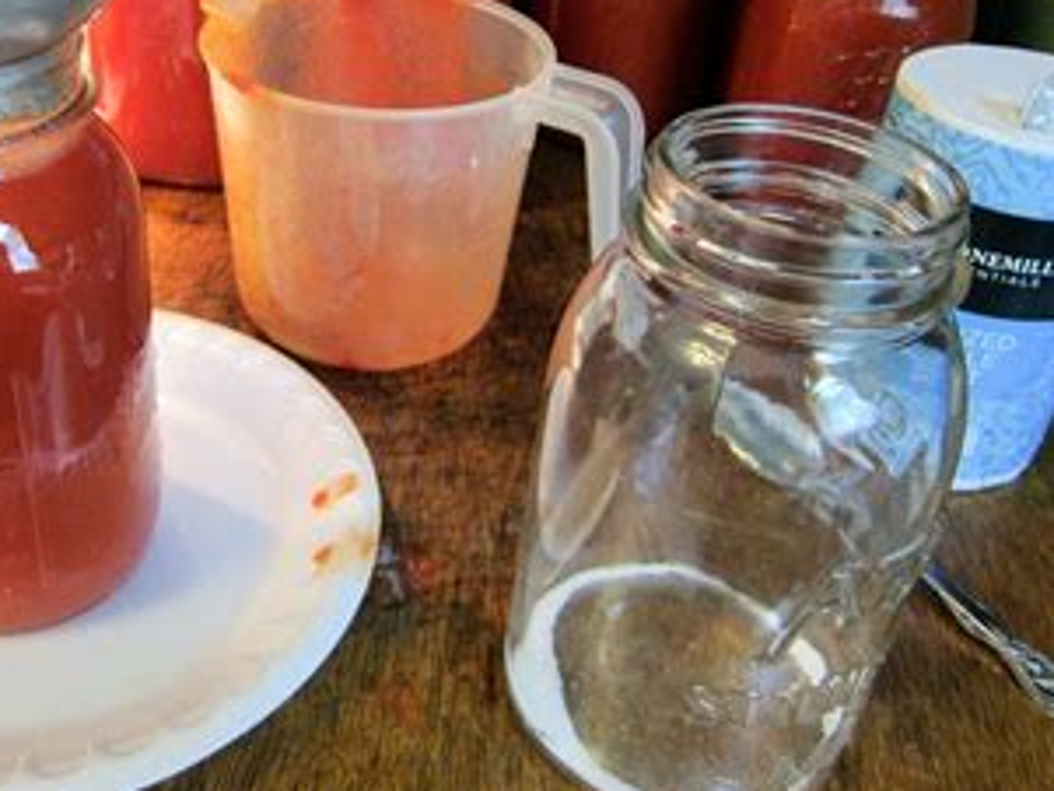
### the white plastic measuring cup further than 300 mm from cam
yes

### how far away is the plastic container lid at (1010,89) from the camera in this shot
[millimeters] Digits only.
497

### Estimate depth: the white container with blue label at (1031,222). [millimeters] Digits only.
476

